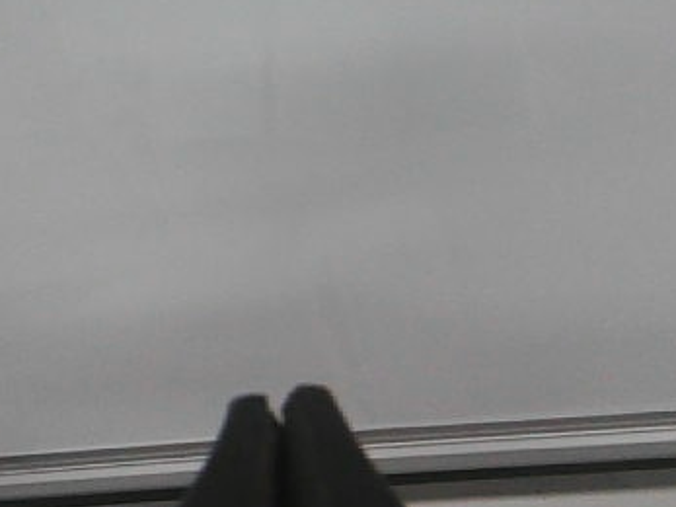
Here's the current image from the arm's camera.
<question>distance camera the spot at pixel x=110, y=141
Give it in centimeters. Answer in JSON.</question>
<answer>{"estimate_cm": 23.3}</answer>
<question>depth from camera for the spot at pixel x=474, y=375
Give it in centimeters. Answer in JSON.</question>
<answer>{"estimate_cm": 28.9}</answer>
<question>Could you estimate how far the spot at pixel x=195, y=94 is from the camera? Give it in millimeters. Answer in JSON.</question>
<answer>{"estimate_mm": 224}</answer>
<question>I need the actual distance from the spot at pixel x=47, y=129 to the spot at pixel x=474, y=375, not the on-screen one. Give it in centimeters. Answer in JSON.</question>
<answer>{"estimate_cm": 14.2}</answer>
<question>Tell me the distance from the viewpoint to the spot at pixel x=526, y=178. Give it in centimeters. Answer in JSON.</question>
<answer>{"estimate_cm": 23.8}</answer>
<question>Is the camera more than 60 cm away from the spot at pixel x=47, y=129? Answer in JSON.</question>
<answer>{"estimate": false}</answer>
